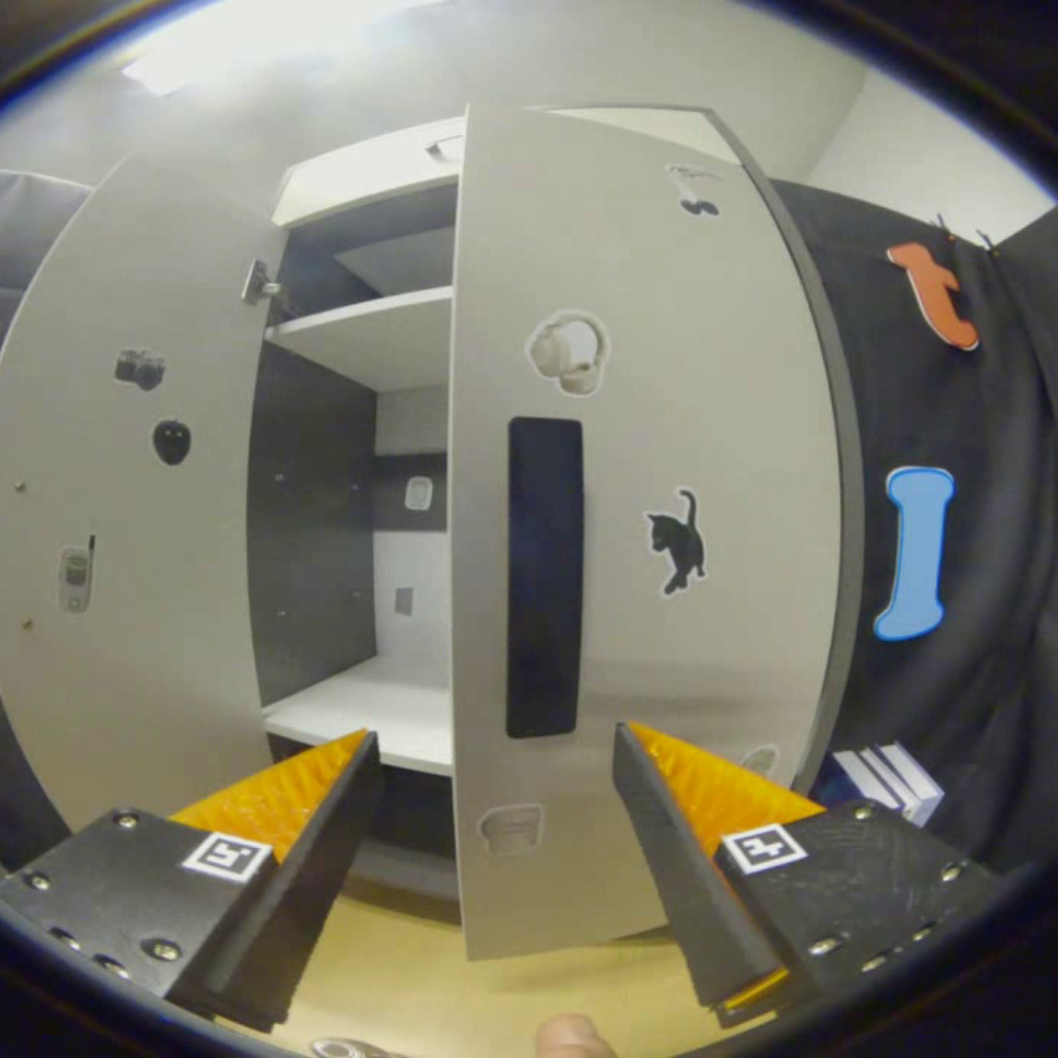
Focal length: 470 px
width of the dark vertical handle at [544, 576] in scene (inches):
1.4
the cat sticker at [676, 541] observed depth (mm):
228
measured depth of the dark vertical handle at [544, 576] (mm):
219
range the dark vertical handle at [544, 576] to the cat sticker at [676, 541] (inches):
2.9
